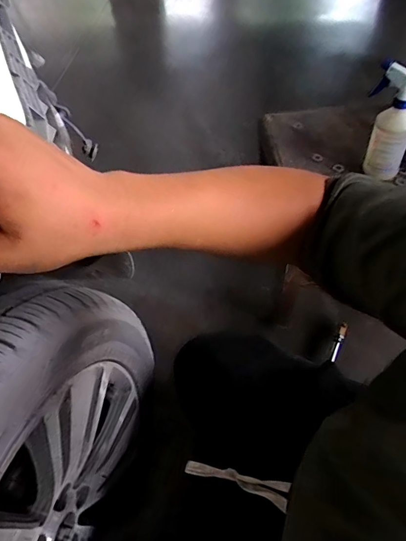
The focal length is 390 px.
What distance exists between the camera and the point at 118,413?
713mm

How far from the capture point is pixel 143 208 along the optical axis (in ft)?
0.859

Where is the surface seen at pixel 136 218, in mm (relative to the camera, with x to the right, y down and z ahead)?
(-45, -35, 259)

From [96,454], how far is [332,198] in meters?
0.588

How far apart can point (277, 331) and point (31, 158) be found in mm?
973

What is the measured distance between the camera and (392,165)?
2.456 ft

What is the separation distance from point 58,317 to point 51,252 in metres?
0.279

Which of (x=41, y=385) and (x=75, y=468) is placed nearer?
(x=41, y=385)

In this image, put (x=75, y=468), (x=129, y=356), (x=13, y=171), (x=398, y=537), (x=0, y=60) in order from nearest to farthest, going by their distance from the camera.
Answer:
(x=13, y=171) → (x=398, y=537) → (x=0, y=60) → (x=75, y=468) → (x=129, y=356)

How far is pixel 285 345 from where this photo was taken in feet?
3.637

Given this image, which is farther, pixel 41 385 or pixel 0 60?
pixel 41 385

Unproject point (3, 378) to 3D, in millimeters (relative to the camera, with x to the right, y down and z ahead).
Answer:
(-198, 108, 393)

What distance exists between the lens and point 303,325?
1091mm

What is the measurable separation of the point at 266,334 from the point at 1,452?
80.2cm

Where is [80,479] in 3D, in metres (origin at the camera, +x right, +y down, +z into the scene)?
(-0.196, 0.335, 0.633)

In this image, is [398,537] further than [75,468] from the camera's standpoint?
No

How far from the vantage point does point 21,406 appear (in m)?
0.417

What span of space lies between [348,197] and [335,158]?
690mm

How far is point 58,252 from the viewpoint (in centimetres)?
23.1

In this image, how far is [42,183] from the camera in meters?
0.211

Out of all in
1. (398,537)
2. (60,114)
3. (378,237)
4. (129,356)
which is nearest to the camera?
(398,537)

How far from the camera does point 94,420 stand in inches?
24.74

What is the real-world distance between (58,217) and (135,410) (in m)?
0.617
